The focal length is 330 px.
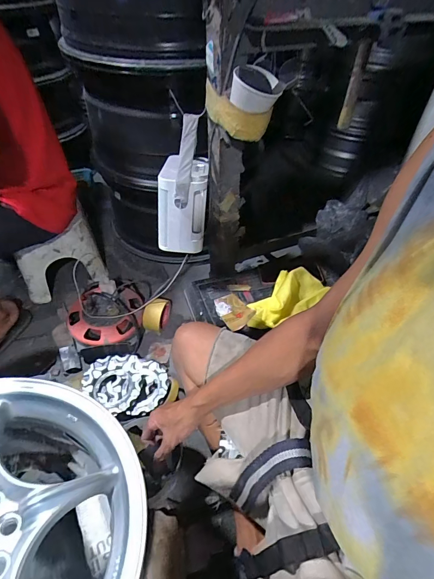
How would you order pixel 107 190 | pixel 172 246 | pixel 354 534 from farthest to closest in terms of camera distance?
pixel 107 190 > pixel 172 246 > pixel 354 534

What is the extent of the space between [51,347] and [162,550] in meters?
0.587

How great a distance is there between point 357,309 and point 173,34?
654 millimetres

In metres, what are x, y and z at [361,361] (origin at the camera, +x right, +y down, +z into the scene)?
(0.123, 0.061, 0.276)

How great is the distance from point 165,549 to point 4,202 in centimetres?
75.9

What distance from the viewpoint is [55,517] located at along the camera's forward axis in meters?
0.397

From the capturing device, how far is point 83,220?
0.965 meters

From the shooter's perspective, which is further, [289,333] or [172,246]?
[172,246]

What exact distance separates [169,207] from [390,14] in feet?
1.637

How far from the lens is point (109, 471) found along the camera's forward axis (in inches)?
17.67

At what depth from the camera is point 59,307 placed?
96.3 centimetres

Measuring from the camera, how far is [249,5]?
19.37 inches

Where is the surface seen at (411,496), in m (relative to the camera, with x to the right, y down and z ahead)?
(0.128, 0.135, 0.214)

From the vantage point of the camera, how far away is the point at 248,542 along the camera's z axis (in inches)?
21.25

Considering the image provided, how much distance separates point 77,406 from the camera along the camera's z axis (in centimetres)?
49.6

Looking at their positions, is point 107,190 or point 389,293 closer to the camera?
point 389,293

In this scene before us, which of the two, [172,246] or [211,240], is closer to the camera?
[172,246]

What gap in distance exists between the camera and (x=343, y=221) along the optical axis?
893mm

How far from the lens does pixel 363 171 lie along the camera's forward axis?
125.8 cm

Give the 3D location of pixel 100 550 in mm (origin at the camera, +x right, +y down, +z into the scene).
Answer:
(-179, 401, 502)

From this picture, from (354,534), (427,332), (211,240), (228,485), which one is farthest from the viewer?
(211,240)

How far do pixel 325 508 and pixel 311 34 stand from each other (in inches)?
25.67

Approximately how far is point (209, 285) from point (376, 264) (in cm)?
53.7
